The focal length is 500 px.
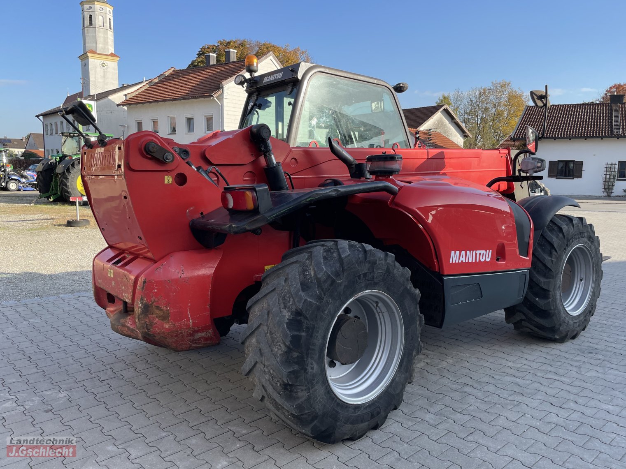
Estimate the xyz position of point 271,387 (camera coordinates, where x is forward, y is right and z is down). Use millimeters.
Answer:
(2485, -206, 768)

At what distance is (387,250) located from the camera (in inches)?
145

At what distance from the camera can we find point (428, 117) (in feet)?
118

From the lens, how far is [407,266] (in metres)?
3.56

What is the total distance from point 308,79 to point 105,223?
1.77 metres

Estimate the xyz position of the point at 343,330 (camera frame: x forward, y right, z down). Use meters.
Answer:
(2.80, 0.17, 0.54)

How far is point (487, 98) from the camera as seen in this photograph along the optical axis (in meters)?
44.1

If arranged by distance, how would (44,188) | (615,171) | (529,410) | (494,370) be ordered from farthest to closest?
(615,171)
(44,188)
(494,370)
(529,410)

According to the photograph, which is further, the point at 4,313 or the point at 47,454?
the point at 4,313

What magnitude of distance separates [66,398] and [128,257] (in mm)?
1149

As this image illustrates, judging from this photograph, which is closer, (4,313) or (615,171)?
(4,313)

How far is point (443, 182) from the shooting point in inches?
137

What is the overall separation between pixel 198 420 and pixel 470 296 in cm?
197

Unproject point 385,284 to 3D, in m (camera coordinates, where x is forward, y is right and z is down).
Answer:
(2.84, 0.42, 0.29)

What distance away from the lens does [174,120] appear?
3430cm

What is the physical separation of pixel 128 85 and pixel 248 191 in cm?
4862

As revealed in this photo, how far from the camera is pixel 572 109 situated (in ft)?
125

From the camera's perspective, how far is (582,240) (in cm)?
445

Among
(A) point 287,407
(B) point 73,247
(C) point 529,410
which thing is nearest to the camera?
(A) point 287,407

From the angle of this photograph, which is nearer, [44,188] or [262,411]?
[262,411]

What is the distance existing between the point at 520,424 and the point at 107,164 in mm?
2908

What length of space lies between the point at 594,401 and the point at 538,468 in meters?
1.05

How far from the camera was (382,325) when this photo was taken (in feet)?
9.99
